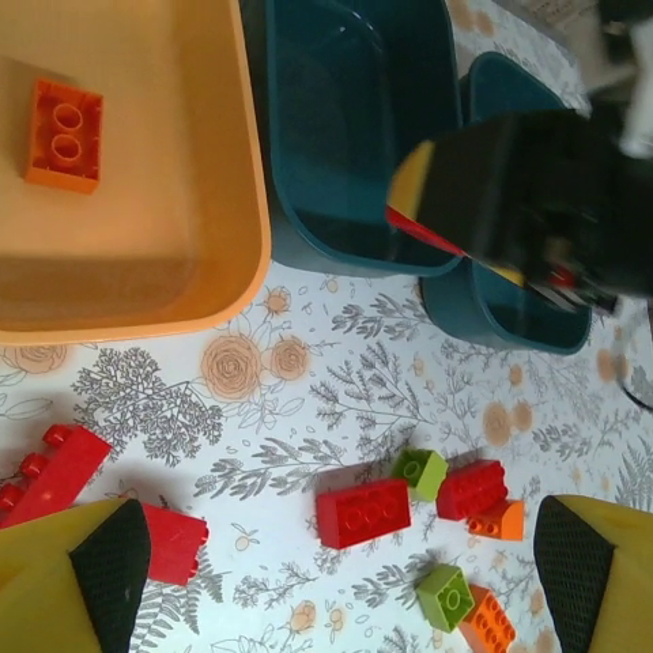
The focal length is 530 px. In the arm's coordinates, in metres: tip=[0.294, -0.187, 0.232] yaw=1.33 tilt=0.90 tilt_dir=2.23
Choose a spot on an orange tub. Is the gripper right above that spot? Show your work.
Orange tub: at (4, 259)
Where the gripper would land: (85, 475)
Gap right in the image ≈ -0.040 m
Gap up in the image ≈ 0.103 m
Image right, in the arm's axes = (cos(yaw), sin(yaw)) = (cos(1.33), sin(1.33)) = (0.238, 0.971)
Image up, in the arm's axes = (-sin(yaw), cos(yaw)) = (-0.971, 0.238)
Move = gap right × image right + gap up × image up = -0.040 × (0.238, 0.971) + 0.103 × (-0.971, 0.238) = (-0.110, -0.014) m
New position = tip + move = (0.294, -0.187) + (-0.110, -0.014) = (0.184, -0.201) m
Distance to move = √((-0.110)² + (-0.014)²) = 0.111 m
Lined up (within 0.02 m)? 0.111 ≥ 0.02, so no
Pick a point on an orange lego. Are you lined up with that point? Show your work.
Orange lego: at (68, 114)
Where the gripper would land: (85, 475)
Gap right in the image ≈ -0.023 m
Gap up in the image ≈ 0.176 m
Image right, in the arm's axes = (cos(yaw), sin(yaw)) = (cos(1.33), sin(1.33)) = (0.238, 0.971)
Image up, in the arm's axes = (-sin(yaw), cos(yaw)) = (-0.971, 0.238)
Move = gap right × image right + gap up × image up = -0.023 × (0.238, 0.971) + 0.176 × (-0.971, 0.238) = (-0.176, 0.020) m
New position = tip + move = (0.294, -0.187) + (-0.176, 0.020) = (0.118, -0.167) m
Distance to move = √((-0.176)² + 0.020²) = 0.177 m
Lined up (within 0.02 m)? 0.177 ≥ 0.02, so no
